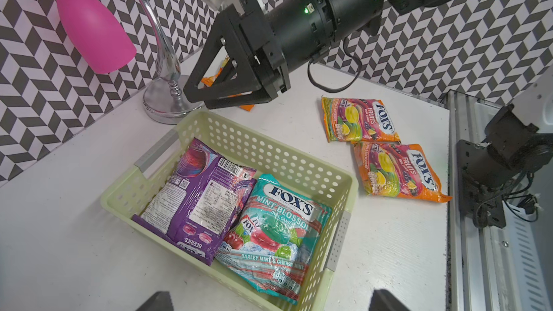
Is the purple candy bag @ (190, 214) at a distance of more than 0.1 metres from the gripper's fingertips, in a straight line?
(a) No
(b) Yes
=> b
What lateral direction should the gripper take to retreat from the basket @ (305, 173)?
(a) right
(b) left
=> b
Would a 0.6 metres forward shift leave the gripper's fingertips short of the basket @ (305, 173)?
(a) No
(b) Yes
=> a
